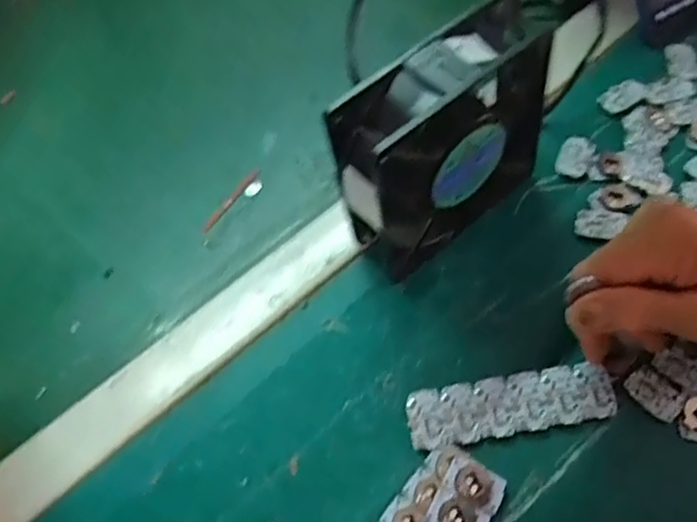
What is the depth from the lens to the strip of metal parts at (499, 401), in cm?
35.4
